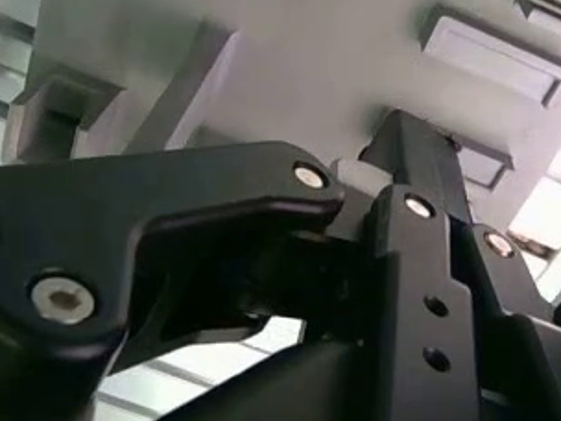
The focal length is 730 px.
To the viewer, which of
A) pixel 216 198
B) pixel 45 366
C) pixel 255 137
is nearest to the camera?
pixel 45 366

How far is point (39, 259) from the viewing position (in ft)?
0.261

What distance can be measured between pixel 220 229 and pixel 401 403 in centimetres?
3.9

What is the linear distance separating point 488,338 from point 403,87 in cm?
19.8

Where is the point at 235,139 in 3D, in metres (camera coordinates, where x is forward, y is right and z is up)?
(0.317, -0.019, 0.030)

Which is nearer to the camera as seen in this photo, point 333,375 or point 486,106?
point 333,375

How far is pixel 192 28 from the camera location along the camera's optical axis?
0.962ft

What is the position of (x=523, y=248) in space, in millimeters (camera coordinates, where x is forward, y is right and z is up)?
(341, 116, -18)

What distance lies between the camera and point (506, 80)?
276 mm

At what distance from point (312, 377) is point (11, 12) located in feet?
0.879

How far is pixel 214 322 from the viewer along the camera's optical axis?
11.2 cm

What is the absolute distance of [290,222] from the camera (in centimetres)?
11.2

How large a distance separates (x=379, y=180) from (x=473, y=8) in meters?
0.161

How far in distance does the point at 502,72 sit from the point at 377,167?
0.472 ft

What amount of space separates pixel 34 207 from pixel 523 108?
0.800 feet

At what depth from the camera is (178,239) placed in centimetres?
9.8

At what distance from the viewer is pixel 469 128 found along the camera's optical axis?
0.299 m

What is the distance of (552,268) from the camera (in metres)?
0.342

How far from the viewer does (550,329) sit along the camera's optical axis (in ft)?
0.331

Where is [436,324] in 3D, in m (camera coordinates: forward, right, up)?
(0.092, 0.020, -0.014)

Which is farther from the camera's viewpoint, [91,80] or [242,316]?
[91,80]

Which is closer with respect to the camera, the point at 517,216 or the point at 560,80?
the point at 560,80

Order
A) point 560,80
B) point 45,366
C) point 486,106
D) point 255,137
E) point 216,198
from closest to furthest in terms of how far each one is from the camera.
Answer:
point 45,366
point 216,198
point 560,80
point 486,106
point 255,137
